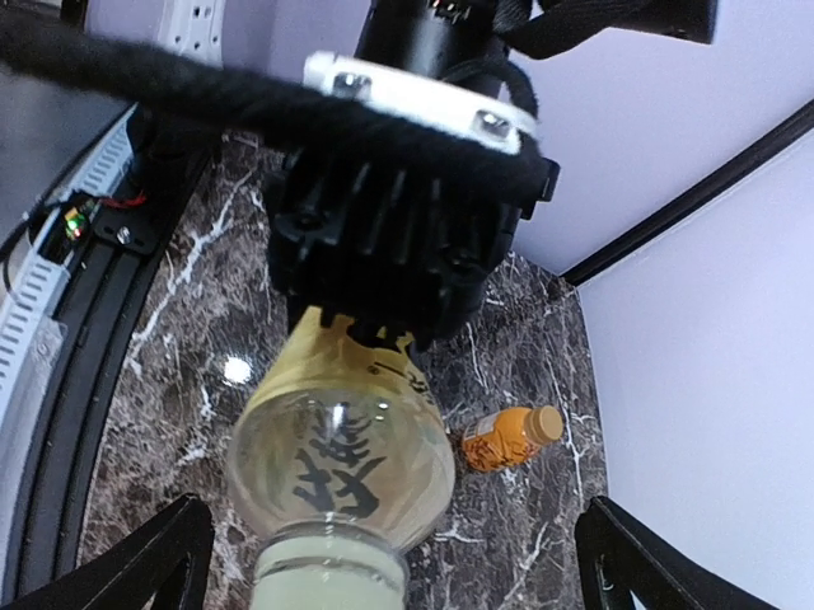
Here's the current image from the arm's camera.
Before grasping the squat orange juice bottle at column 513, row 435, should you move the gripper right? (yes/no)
Yes
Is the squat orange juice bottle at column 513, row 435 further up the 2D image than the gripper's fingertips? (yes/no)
Yes
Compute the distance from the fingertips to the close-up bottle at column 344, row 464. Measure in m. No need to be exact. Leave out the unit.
0.02
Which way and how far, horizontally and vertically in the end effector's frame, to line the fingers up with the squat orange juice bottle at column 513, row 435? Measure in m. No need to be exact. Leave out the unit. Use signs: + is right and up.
[0.12, -0.22]
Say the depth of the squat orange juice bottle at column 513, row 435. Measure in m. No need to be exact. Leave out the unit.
0.44
